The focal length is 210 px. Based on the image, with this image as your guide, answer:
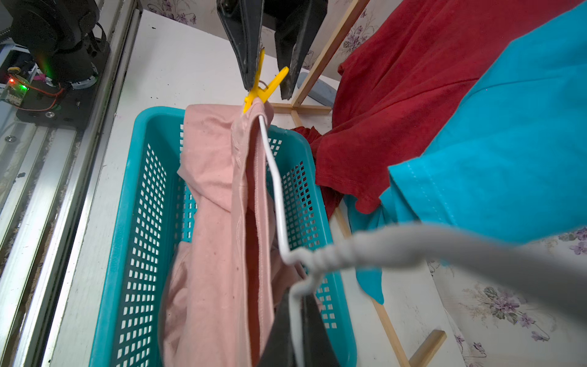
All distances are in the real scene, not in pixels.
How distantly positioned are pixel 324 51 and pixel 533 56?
0.348 metres

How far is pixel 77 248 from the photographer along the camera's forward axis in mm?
264

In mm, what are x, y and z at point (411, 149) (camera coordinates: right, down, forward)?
(129, -34, 230)

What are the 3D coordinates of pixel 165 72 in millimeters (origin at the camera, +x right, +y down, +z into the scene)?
(-276, -218, 436)

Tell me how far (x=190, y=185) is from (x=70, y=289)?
173mm

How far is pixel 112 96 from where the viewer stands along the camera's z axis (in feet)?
1.195

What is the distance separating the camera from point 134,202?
22.0 centimetres

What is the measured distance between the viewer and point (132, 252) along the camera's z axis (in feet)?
0.697

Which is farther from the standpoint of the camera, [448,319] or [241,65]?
[448,319]

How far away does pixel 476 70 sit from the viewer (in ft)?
0.599

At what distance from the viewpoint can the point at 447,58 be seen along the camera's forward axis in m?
0.225

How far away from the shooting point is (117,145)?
33.5cm

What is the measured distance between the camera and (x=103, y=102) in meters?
0.351

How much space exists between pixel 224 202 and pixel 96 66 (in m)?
0.360

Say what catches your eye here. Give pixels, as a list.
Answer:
- white wire hanger [280,208]

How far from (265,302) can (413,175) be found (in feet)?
0.361

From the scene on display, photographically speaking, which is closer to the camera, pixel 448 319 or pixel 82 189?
pixel 82 189

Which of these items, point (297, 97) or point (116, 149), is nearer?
point (116, 149)
